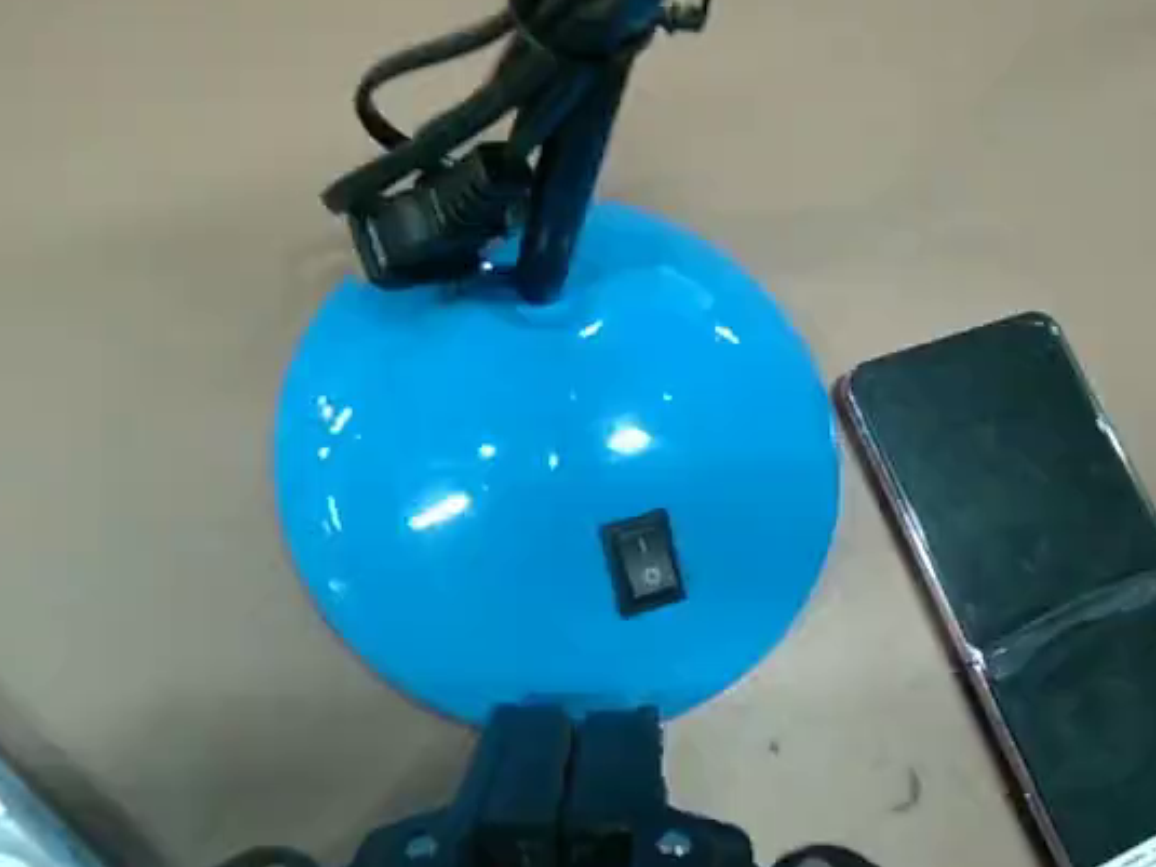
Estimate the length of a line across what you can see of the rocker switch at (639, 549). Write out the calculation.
Real span ≈ 2.1 cm
Edge pixels: (633, 517), (652, 608)
Apparent span = √((652 − 633)² + (608 − 517)²) = 93 px
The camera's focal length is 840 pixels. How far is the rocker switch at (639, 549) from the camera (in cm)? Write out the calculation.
Depth = focal length × real span / apparent span = 840 × 2.1 / 93 = 19.0 cm
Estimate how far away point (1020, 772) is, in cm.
20.8
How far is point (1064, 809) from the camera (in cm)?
20.5
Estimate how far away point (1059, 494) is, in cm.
23.1
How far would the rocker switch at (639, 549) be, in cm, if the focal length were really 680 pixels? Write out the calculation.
Depth = focal length × real span / apparent span = 680 × 2.1 / 93 = 15.4 cm
